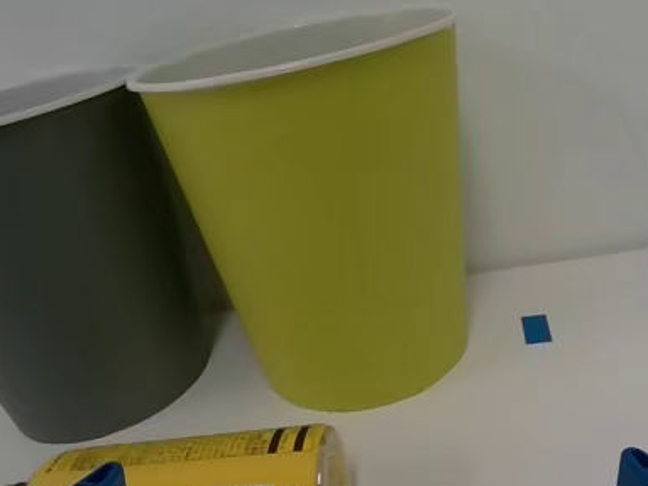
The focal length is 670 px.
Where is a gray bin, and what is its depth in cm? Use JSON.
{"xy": [80, 290], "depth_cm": 41.9}
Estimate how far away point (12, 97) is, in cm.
51.4
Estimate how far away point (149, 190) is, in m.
0.45
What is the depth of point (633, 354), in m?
0.44
